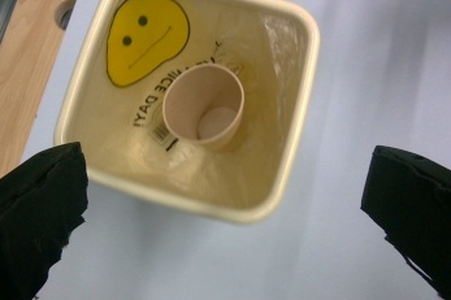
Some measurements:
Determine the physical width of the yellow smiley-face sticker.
approximately 7.2 cm

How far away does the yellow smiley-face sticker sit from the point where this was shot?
approximately 23.5 cm

